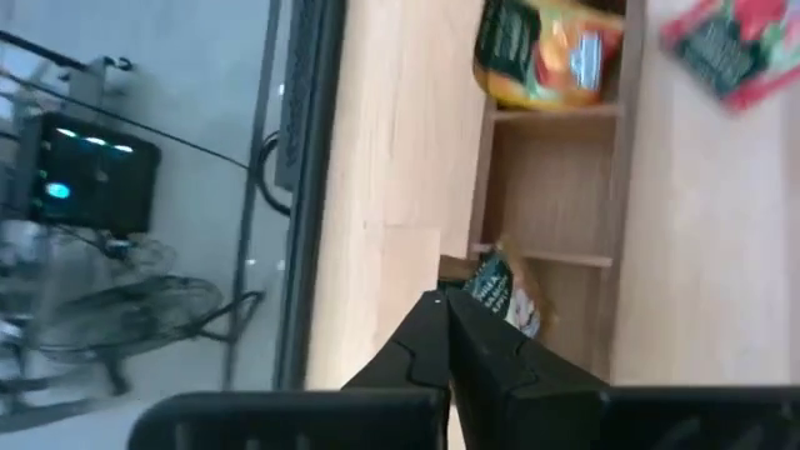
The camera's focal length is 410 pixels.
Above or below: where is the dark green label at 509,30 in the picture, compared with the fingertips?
Above.

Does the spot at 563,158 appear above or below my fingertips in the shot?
Above.

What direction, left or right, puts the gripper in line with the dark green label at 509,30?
Right.

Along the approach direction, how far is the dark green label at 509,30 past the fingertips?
Approximately 13.4 centimetres.

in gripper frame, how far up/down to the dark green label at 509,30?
Up: 8.1 centimetres.

